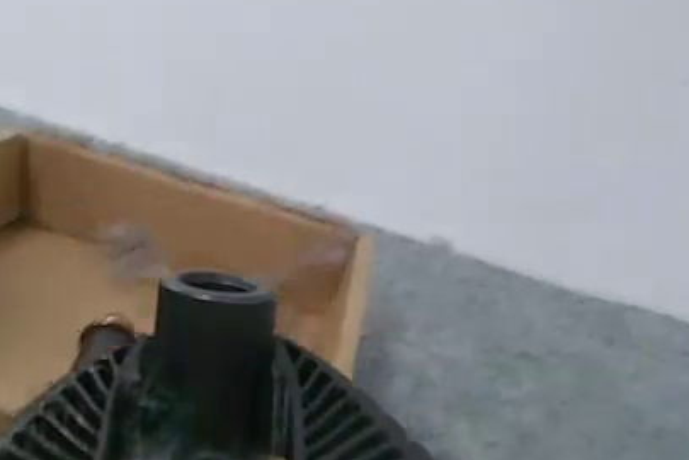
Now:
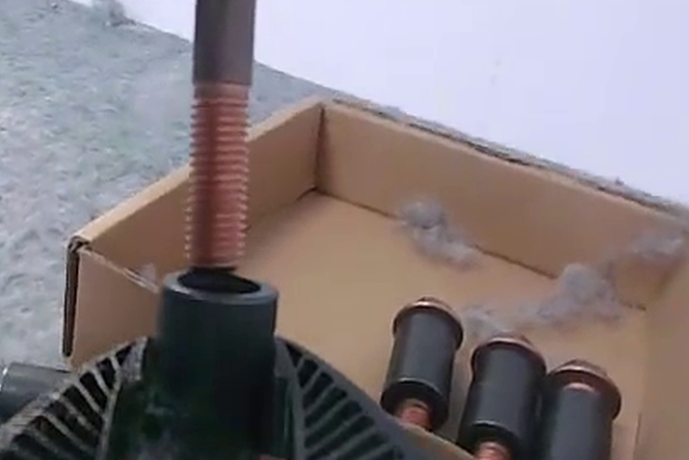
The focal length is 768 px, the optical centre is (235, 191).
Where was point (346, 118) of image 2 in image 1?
[48, 150]
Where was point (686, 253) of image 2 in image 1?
[346, 261]
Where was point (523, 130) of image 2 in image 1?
[234, 161]
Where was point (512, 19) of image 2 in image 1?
[218, 59]
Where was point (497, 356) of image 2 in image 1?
hidden
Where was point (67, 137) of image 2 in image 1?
out of view
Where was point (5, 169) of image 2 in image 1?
out of view
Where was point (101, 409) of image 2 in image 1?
on the gripper
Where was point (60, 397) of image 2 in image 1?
on the gripper
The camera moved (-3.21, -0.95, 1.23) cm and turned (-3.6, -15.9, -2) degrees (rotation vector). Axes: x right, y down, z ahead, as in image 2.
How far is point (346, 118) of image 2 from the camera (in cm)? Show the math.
In image 1: (48, 150)
Lens distortion: small
With the camera's turn undone = (48, 150) rotated by (3.6, 15.9, 2) degrees = (267, 100)
Disparity in x = 267 - 346 = -79 px
Pixels from centre = 267 - 235 = 32 px
Depth = (focal length · move right - pixels from centre · move ahead) / disparity = (768 · (-3.21) - 32 · 1.23) / (-79) = (-2465.28 - 39.36) / (-79) = -2504.64 / (-79) = 31.7 cm
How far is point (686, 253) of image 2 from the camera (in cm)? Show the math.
In image 1: (346, 261)
Lens distortion: small
With the camera's turn undone = (346, 261) rotated by (3.6, 15.9, 2) degrees = (576, 224)
Disparity in x = 576 - 686 = -110 px
Pixels from centre = 576 - 235 = 341 px
Depth = (focal length · move right - pixels from centre · move ahead) / disparity = (768 · (-3.21) - 341 · 1.23) / (-110) = (-2465.28 - 419.43) / (-110) = -2884.71 / (-110) = 26.2 cm
